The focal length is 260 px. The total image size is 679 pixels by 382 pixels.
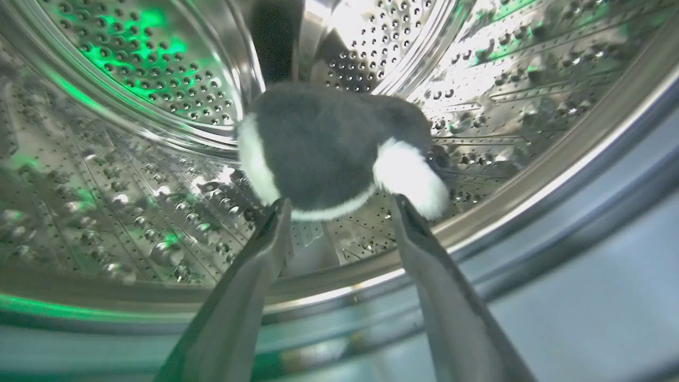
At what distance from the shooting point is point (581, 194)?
0.122 m

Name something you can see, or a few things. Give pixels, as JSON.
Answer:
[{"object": "black plush laundry", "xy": [318, 144]}]

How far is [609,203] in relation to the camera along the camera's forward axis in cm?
11.7

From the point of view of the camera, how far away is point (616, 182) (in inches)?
4.55

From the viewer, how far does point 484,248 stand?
13.9 centimetres

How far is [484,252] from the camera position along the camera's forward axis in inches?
5.49
